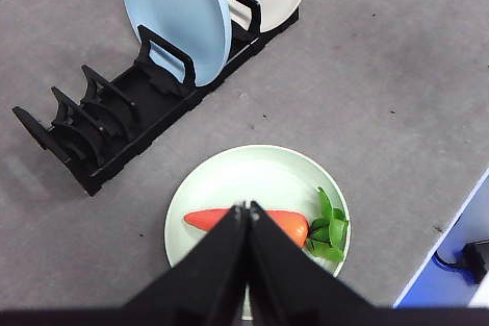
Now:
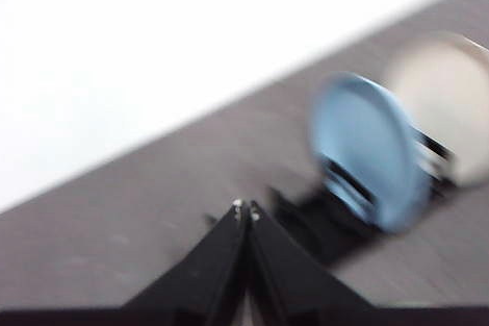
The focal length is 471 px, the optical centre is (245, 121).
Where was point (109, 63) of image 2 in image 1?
out of view
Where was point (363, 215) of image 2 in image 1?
[182, 77]
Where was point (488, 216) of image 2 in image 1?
[295, 57]
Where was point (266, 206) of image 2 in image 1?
[85, 87]
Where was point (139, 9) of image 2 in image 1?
out of view
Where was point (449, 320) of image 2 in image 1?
on the gripper
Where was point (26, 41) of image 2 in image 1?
out of view
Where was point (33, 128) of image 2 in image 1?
out of view
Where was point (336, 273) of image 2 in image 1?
[162, 137]
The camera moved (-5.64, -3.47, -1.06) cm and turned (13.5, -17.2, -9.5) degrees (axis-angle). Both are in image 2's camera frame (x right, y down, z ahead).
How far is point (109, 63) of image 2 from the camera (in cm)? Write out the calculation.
In image 1: out of view, so can't triangulate
Estimated depth: about 80.7 cm
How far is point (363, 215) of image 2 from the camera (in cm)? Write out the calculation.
In image 1: (182, 77)
Lens distortion: small
Without the rotation = (182, 77) rotated by (-13.5, 17.2, 9.5) degrees = (323, 191)
Shift in x = 323 - 363 = -40 px
Pixels from centre = 323 - 245 = 78 px
Depth = (focal length * move right - pixels from centre * move ahead) / shift = (471 * (-5.64) - 78 * (-1.06)) / (-40) = (-2656.44 - (-82.68)) / (-40) = -2573.76 / (-40) = 64.3 cm
